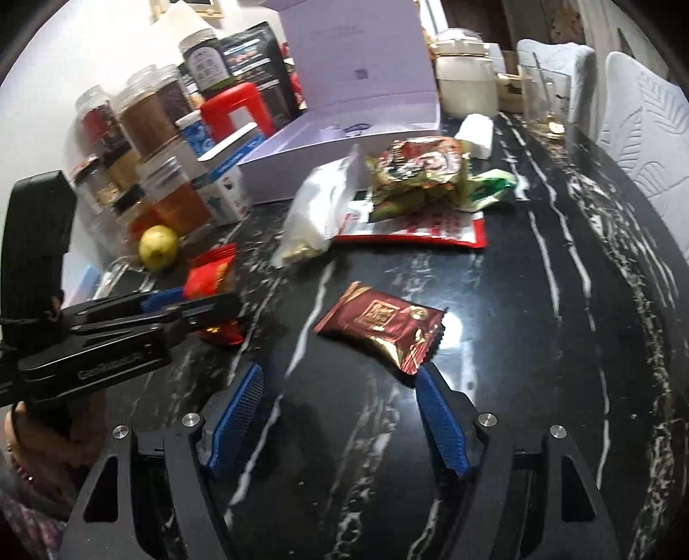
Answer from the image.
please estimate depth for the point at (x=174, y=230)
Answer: Approximately 28.1 centimetres
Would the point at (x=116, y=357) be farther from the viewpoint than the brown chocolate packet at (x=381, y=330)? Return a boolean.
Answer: False
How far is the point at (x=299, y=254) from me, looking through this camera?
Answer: Approximately 18.7 centimetres
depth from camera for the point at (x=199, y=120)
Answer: Approximately 24.4 centimetres
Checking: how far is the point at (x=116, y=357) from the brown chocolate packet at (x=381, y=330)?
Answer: Approximately 12.7 centimetres
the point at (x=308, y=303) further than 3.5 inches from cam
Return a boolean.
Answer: True
